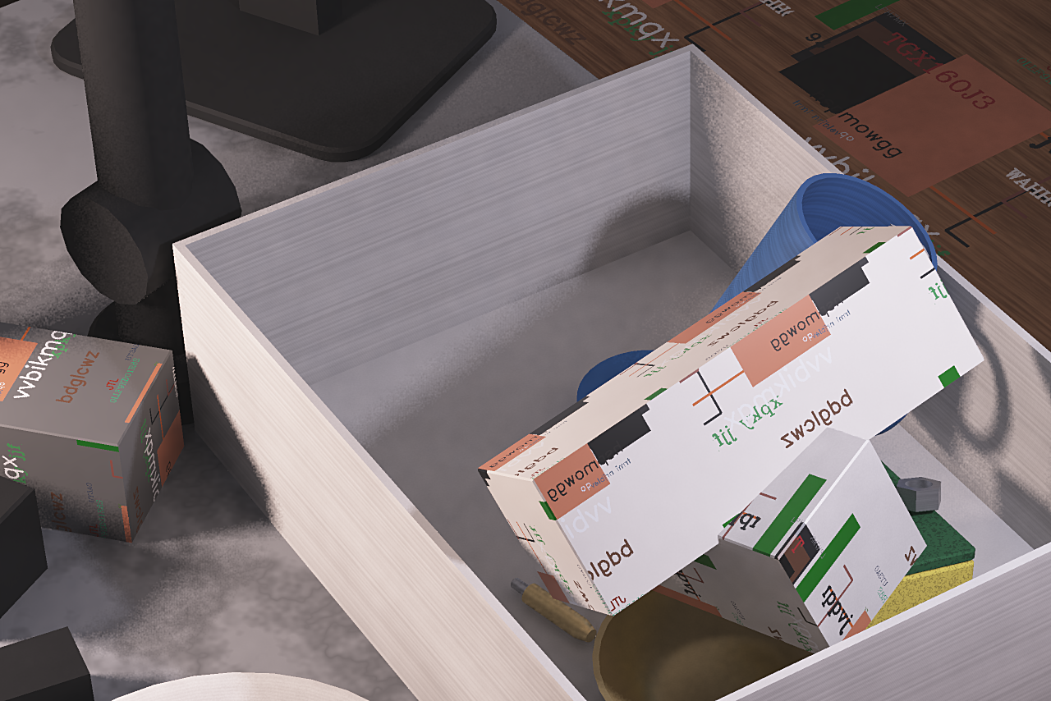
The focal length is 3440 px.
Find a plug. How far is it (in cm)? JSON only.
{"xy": [555, 611], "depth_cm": 160.5}
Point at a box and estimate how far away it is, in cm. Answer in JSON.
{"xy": [728, 414], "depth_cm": 146.2}
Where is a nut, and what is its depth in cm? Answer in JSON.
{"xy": [920, 493], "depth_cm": 156.0}
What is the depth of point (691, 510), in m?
1.457
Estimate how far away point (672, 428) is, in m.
1.453
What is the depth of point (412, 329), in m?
1.767
